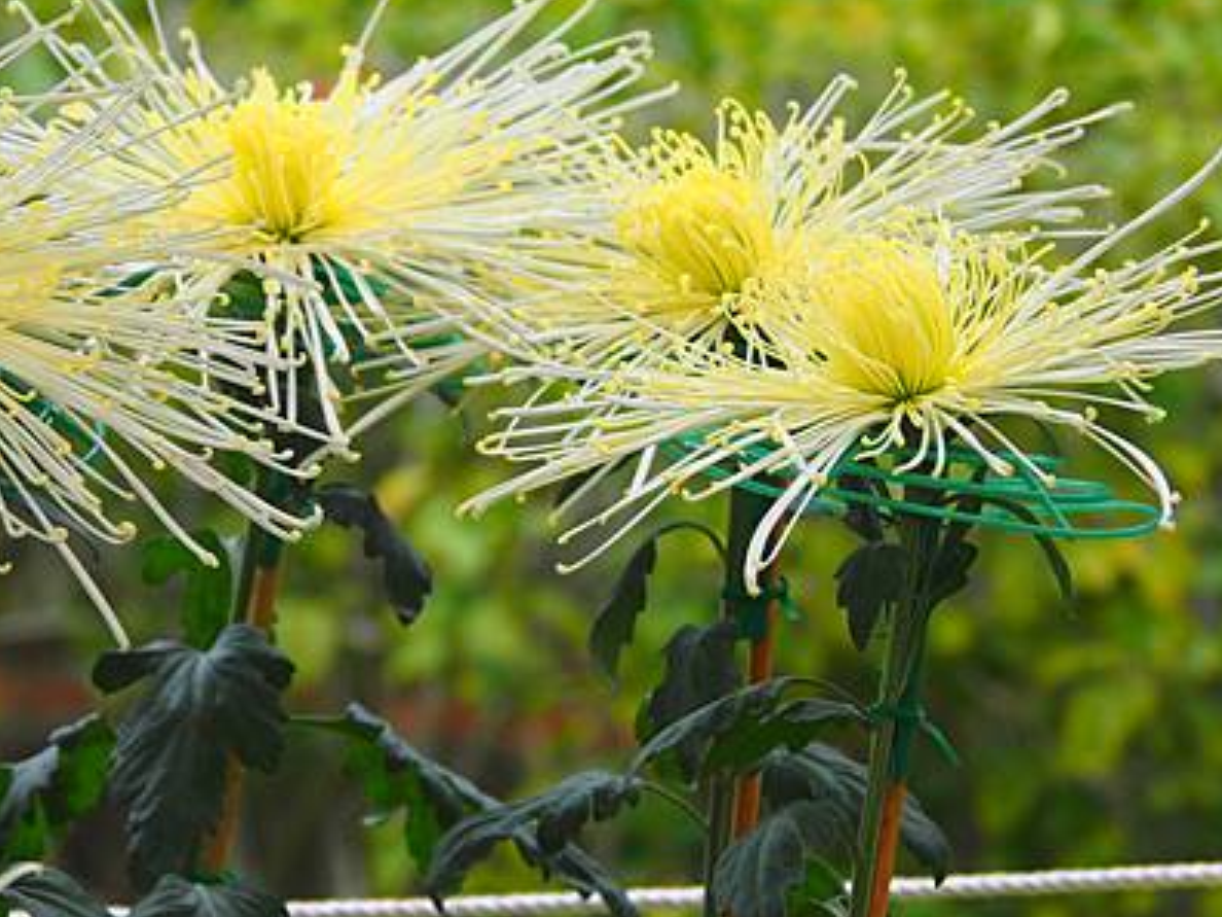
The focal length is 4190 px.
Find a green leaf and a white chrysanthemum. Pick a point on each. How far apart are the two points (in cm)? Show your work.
Green leaf: at (189, 739), depth ≈ 136.6 cm
White chrysanthemum: at (365, 177), depth ≈ 143.5 cm
Gap in the image plane ≈ 19.5 cm
Depth gap = 143.5 - 136.6 = 6.9 cm
Straight-line distance = √(gap in the image plane² + depth gap²) = √(19.5² + 6.9²) = 20.7 cm
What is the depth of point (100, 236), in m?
1.336
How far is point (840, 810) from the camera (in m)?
1.381
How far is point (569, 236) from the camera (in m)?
1.437
